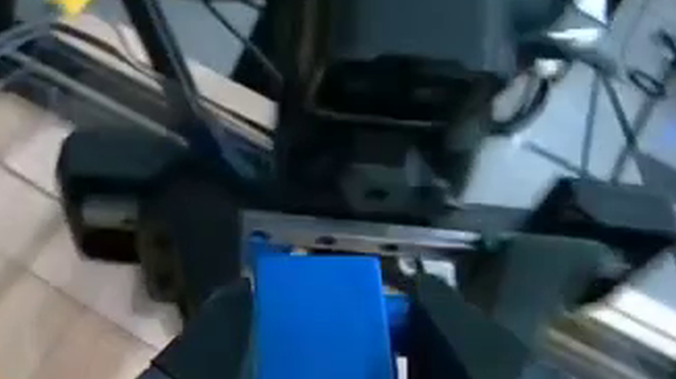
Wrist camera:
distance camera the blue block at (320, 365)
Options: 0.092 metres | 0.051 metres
0.092 metres
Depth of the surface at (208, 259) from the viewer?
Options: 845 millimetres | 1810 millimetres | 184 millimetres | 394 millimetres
184 millimetres
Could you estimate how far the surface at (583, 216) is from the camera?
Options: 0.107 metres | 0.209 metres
0.209 metres
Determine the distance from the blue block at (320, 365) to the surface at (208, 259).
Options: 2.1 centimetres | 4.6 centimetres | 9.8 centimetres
9.8 centimetres
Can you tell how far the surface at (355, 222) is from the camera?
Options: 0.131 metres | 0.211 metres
0.211 metres
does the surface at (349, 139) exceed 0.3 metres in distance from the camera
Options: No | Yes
No
